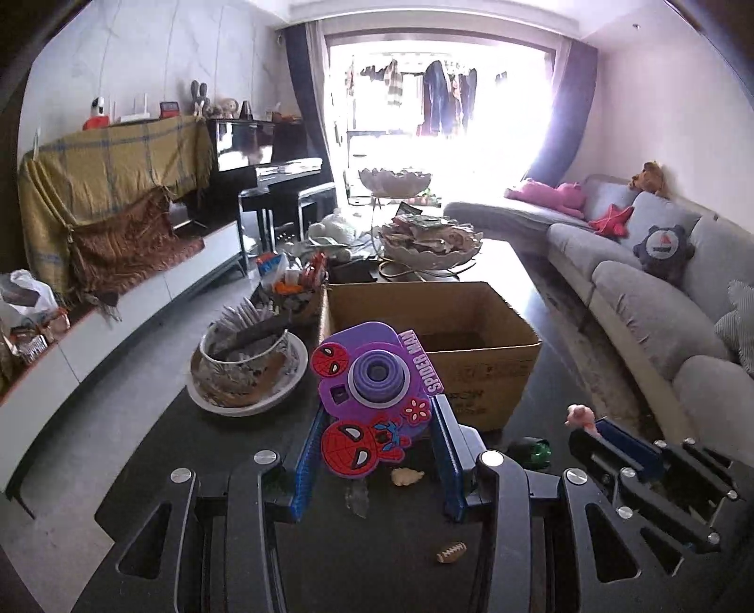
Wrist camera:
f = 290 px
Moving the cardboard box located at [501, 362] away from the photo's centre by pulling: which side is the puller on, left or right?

Right

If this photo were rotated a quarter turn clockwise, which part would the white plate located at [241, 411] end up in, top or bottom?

Top

